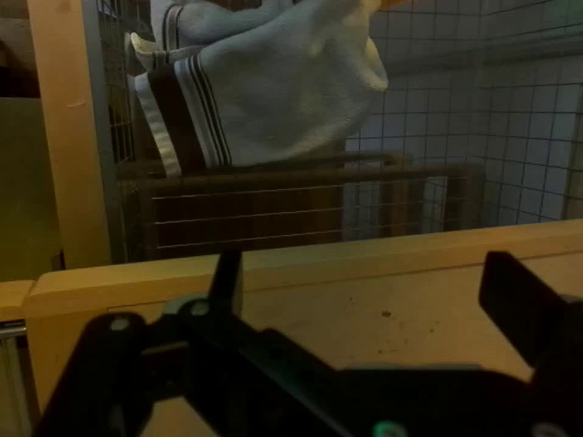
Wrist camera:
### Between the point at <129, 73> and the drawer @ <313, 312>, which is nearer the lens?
drawer @ <313, 312>

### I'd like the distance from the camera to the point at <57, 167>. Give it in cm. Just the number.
35.2

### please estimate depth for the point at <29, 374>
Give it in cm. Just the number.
26.1

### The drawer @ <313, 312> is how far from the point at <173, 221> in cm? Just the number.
33.1

